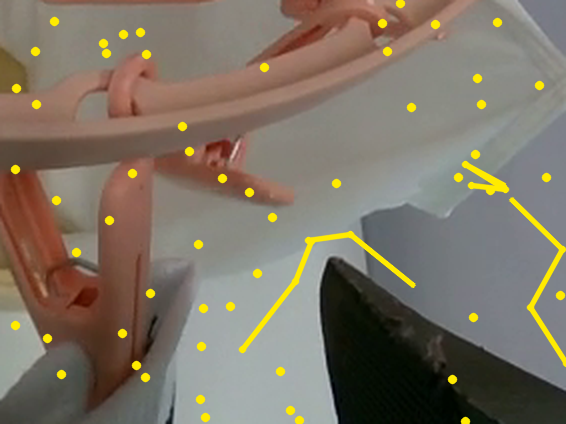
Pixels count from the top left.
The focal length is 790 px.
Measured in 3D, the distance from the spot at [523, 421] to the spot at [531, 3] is 0.667m.
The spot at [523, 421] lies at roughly 0.083m from the camera.
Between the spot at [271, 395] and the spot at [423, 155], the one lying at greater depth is the spot at [271, 395].
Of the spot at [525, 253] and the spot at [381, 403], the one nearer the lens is the spot at [381, 403].
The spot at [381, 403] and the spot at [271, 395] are 0.534m apart.
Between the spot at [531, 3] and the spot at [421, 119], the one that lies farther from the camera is the spot at [531, 3].
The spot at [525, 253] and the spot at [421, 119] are 0.393m apart.
